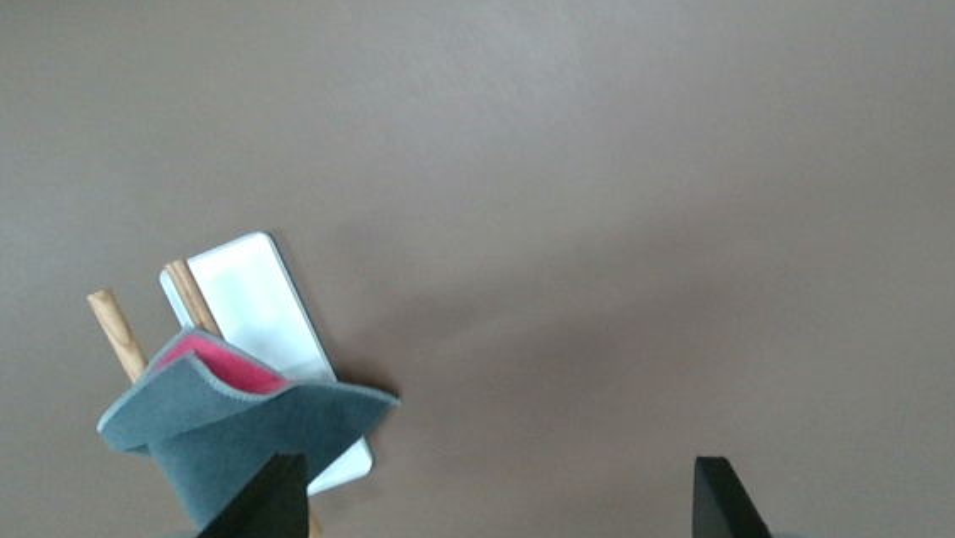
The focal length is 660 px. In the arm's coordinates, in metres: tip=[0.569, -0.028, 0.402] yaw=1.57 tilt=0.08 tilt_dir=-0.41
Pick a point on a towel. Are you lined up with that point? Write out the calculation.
Towel: at (212, 411)
Where the gripper would land: (550, 214)
Offset right in the image: about -0.232 m
Offset up in the image: about -0.112 m
Image right, in the arm's axes = (cos(yaw), sin(yaw)) = (cos(1.57), sin(1.57)) = (0.001, 1.000)
Image up, in the arm's axes = (-sin(yaw), cos(yaw)) = (-1.000, 0.001)
Move = offset right * image right + offset up * image up = -0.232 * (0.001, 1.000) + (-0.112) * (-1.000, 0.001) = (0.112, -0.232) m
New position = tip + move = (0.569, -0.028) + (0.112, -0.232) = (0.681, -0.260) m
Length of the move = sqrt(0.112^2 + (-0.232)^2) = 0.258 m
Lined up (within 0.02 m)? 0.258 >= 0.02, so no
